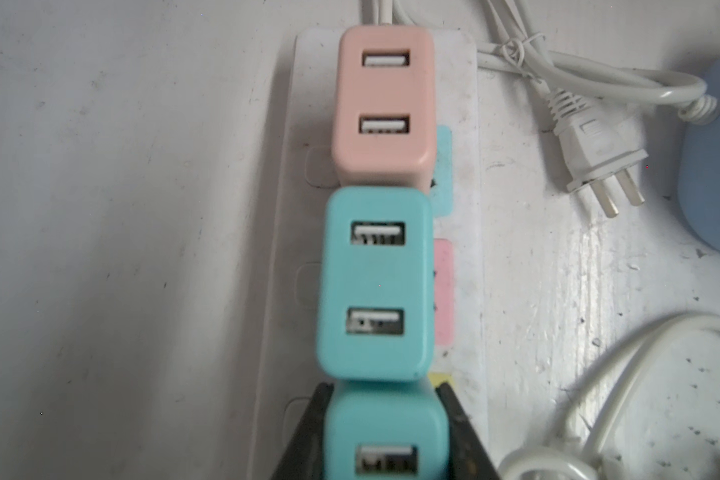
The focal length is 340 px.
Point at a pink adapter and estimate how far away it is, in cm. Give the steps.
Position in the image: (383, 112)
Edges: (381, 184), (392, 25)
Apparent size = sqrt((392 - 381)^2 + (184 - 25)^2) = 159 px
True size: about 4.1 cm
Depth = focal length * true size / apparent size = 340 * 4.1 / 159 = 8.8 cm
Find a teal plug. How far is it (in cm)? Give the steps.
Position in the image: (385, 453)
Edges: (323, 446), (449, 446)
Apparent size = 449 - 323 = 126 px
True size: about 2.5 cm
Depth = focal length * true size / apparent size = 340 * 2.5 / 126 = 6.7 cm
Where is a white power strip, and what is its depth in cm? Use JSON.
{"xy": [462, 225], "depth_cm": 12.3}
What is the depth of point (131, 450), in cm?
13.7
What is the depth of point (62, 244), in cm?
15.7
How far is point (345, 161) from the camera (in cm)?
8.0
